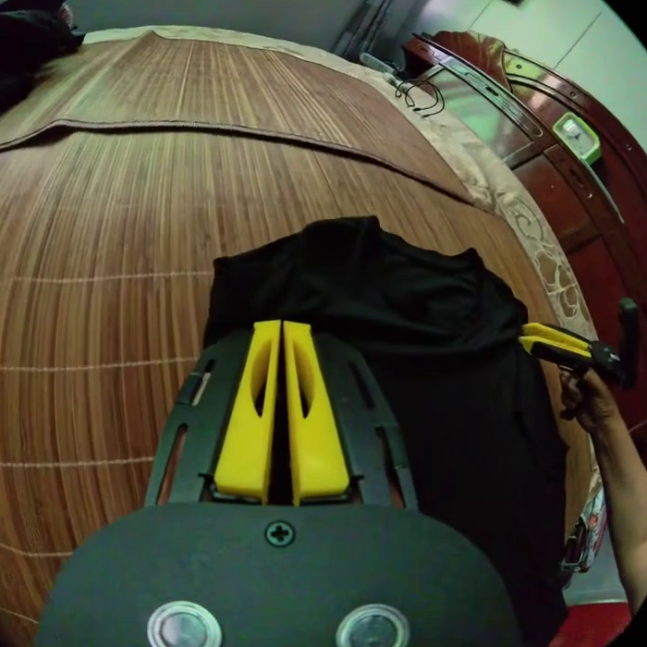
Nearer to camera: the spot at <48, 401>, or the spot at <296, 142>? -> The spot at <48, 401>
Nearer to camera: the spot at <166, 375>, or the spot at <371, 152>? -> The spot at <166, 375>
distance camera the spot at <421, 285> -> 10.7 inches
What's the as-the-crow-flies distance from the spot at <48, 401> to the spot at <296, 142>? -> 14.5 inches
How far are the spot at <166, 375> and the spot at <371, 152> from each other? -> 16.6 inches
Distance, the spot at <396, 275> to the spot at <421, 285>? -> 1.3 inches
